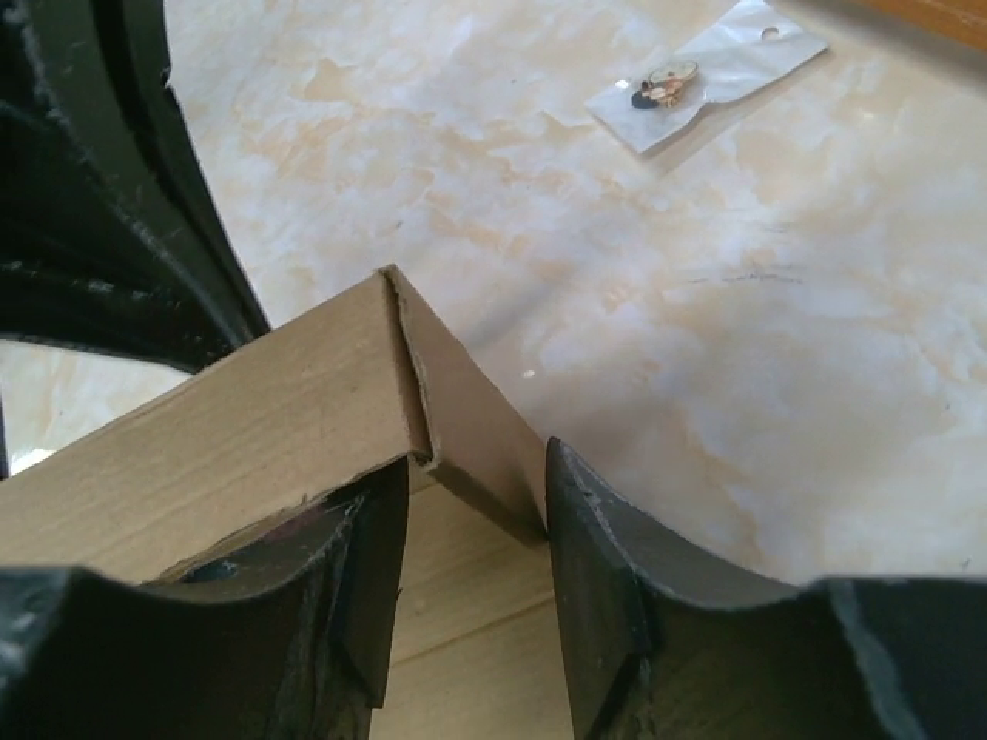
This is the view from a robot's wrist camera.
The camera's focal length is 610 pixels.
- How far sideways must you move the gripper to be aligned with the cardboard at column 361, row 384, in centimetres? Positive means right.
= -2.2
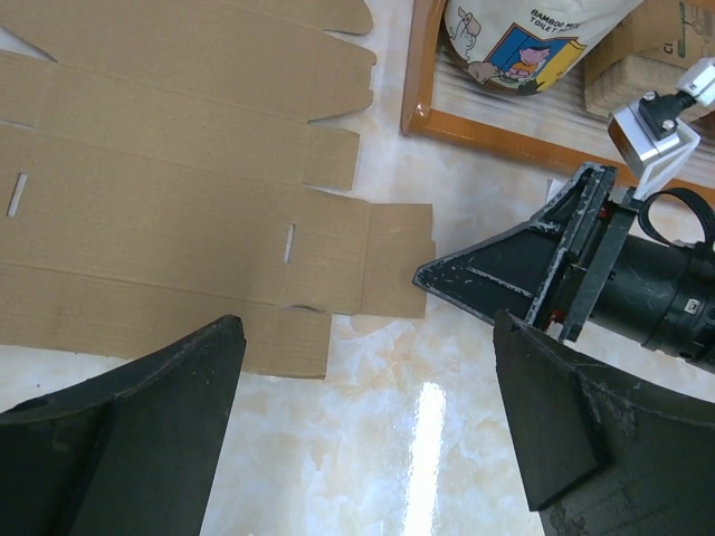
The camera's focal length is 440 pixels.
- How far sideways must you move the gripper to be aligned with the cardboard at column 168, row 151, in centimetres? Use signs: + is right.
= -14.1
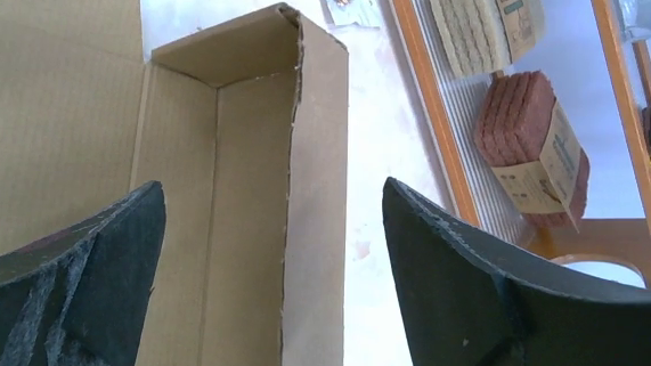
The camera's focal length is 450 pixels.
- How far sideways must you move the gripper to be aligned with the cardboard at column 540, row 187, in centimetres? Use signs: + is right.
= 26.3
